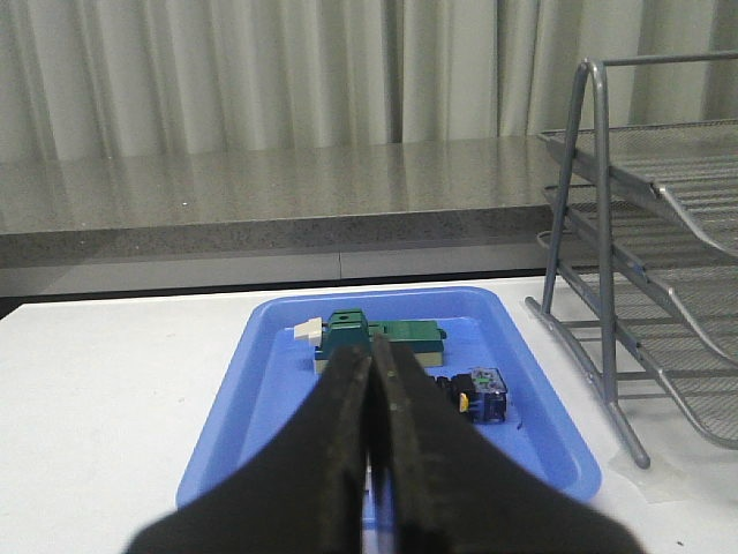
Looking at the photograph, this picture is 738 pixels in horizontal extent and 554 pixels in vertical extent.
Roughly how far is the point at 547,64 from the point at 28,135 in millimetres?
1163

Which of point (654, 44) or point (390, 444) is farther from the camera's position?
point (654, 44)

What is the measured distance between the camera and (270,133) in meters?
1.27

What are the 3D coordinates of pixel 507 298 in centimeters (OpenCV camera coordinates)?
(16.6, 5.7, 68.2)

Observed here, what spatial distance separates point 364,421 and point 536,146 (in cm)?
110.8

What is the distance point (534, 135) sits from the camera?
1261 mm

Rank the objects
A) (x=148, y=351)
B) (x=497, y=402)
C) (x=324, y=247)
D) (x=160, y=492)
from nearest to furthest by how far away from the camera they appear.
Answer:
1. (x=160, y=492)
2. (x=497, y=402)
3. (x=148, y=351)
4. (x=324, y=247)

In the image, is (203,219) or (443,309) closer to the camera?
(443,309)

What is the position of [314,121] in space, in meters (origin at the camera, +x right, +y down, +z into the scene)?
(-0.124, -0.289, 1.262)

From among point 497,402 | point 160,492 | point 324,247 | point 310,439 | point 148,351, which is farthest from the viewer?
point 324,247

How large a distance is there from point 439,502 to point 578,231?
0.50m

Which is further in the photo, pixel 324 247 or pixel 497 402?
pixel 324 247

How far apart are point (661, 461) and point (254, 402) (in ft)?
1.05

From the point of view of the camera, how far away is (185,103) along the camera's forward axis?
124.1 centimetres

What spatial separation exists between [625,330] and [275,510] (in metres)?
0.42

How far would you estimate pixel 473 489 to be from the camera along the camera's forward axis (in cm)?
6.6

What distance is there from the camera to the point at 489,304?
1.962ft

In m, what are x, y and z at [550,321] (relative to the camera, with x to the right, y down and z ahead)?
(0.186, 0.072, 0.585)

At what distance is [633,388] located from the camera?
1.587 feet

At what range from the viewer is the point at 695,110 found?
1.25m

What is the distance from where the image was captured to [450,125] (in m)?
1.26

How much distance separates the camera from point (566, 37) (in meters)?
1.22

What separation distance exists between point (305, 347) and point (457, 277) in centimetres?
25.7
